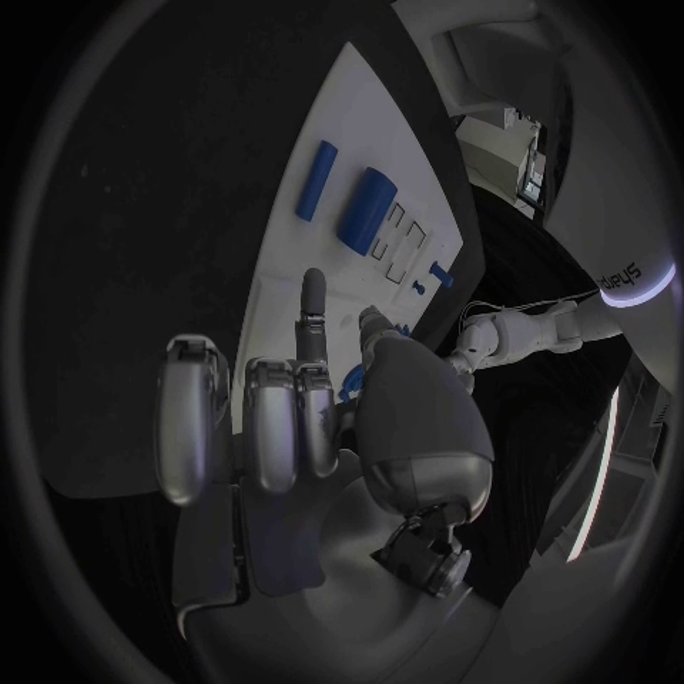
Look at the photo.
i need the depth for point column 479, row 255
Use meters.
Answer: 0.469
Report the depth difference of point column 309, row 255 with respect to point column 230, row 205. Use meters.
Answer: 0.060
I want to know how far point column 324, row 126 is from the camera. Use meters.
Answer: 0.111
For my depth test, please say which of point column 267, row 203 and point column 339, row 252 is the farther object.
Answer: point column 339, row 252
From the camera, how far is point column 466, row 157 in meters?
Answer: 0.924
